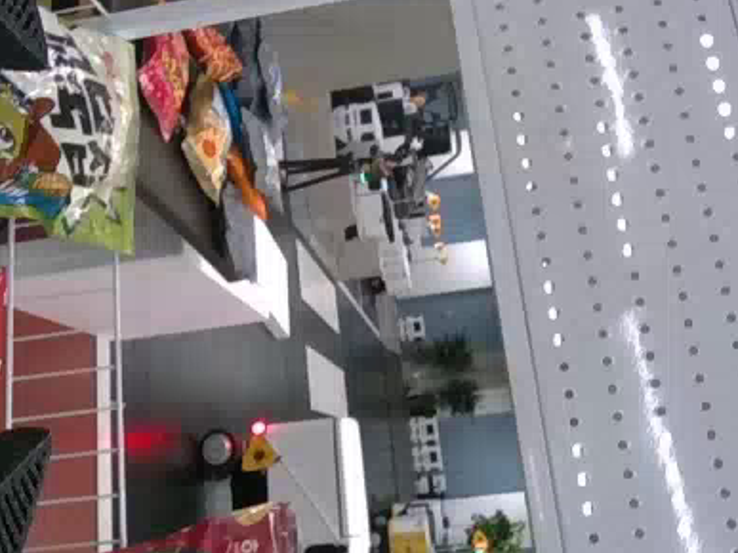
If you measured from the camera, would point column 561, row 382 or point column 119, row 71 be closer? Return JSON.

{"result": "point column 561, row 382"}

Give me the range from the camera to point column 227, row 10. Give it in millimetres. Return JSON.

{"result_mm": 521}

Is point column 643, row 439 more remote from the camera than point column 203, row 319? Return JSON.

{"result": false}

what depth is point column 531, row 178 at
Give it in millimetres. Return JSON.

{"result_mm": 466}

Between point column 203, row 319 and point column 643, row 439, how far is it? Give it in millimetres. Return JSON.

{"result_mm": 2170}

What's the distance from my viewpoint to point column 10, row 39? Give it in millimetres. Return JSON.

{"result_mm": 138}

